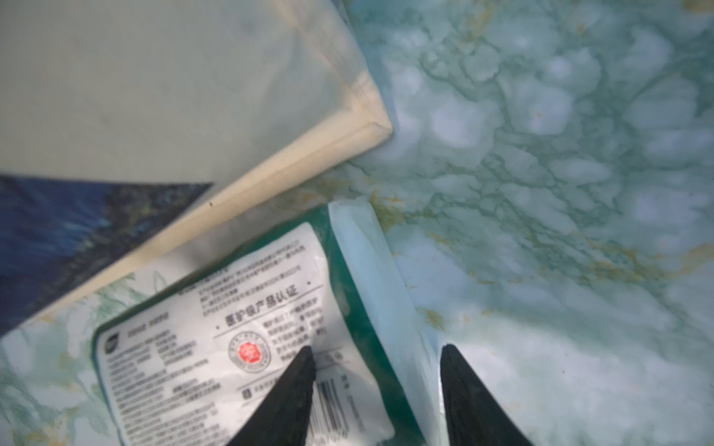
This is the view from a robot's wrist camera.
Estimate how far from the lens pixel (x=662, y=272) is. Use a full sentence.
The depth of pixel (x=662, y=272) is 0.112 m.

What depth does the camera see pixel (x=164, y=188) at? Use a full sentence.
Along the camera's viewing axis, pixel (x=164, y=188) is 0.074 m out.

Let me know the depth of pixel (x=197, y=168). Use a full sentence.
Measured from the camera, pixel (x=197, y=168) is 0.076 m away.

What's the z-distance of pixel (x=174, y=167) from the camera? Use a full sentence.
The picture puts pixel (x=174, y=167) at a depth of 0.069 m.

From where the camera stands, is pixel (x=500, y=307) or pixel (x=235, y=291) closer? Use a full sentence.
For pixel (x=500, y=307) versus pixel (x=235, y=291), closer to the camera is pixel (x=235, y=291).

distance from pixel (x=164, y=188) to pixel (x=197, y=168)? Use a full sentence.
The vector from pixel (x=164, y=188) to pixel (x=197, y=168) has a length of 0.010 m.

